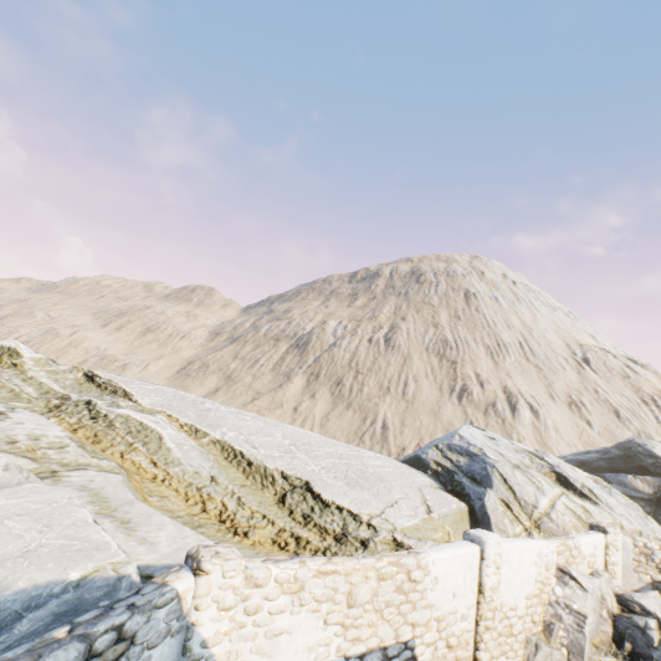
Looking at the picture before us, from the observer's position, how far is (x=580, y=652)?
31.1ft

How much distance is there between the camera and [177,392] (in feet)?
44.9

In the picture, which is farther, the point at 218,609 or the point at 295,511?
the point at 295,511

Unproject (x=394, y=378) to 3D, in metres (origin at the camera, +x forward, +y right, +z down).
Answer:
(51.35, 8.52, 6.46)

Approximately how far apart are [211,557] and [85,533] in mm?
1697

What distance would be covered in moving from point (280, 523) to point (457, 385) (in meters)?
43.1

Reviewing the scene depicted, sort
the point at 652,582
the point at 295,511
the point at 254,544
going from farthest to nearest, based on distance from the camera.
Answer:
1. the point at 652,582
2. the point at 295,511
3. the point at 254,544

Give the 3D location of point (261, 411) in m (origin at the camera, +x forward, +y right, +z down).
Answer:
(46.73, -7.88, 9.70)

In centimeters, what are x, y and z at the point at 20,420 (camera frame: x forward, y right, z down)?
(972, -720, 215)

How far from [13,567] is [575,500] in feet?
51.3

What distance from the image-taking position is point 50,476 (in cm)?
817

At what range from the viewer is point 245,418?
13.7m

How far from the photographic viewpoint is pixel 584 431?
43.2 metres

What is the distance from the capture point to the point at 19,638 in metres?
4.37

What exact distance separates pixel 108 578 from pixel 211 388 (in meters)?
51.8

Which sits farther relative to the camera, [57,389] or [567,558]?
[57,389]

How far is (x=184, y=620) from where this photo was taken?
528 centimetres

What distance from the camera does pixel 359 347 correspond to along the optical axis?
193ft

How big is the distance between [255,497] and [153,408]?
13.8 feet

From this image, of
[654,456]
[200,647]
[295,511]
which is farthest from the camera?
[654,456]

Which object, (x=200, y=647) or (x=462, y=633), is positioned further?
(x=462, y=633)

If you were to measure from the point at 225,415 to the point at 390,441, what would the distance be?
100 ft

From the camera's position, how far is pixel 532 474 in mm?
14734
